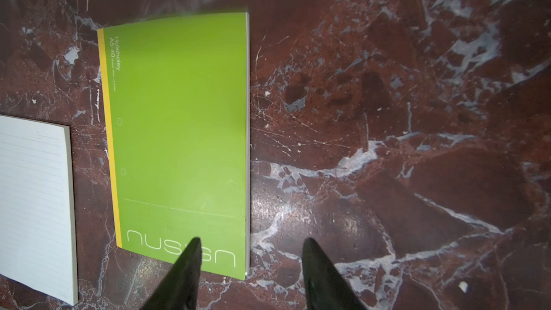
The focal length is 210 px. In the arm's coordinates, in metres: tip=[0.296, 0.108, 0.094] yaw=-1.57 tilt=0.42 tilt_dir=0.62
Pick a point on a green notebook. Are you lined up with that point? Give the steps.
Green notebook: at (175, 68)
Spot straight below the gripper: (279, 176)
Gap right in the picture ≈ -0.093 m
Gap up in the picture ≈ 0.085 m
Picture right, in the arm's axes = (cos(yaw), sin(yaw)) = (cos(-1.57), sin(-1.57)) = (0.001, -1.000)
Picture up, in the arm's axes = (-sin(yaw), cos(yaw)) = (1.000, 0.001)
Move = gap right × picture right + gap up × picture up = -0.093 × (0.001, -1.000) + 0.085 × (1.000, 0.001) = (0.085, 0.093) m
New position = tip + move = (0.296, 0.108) + (0.085, 0.093) = (0.381, 0.201) m
Length of the move = √(0.085² + 0.093²) = 0.126 m
Lined up (within 0.02 m)? 0.126 ≥ 0.02, so no
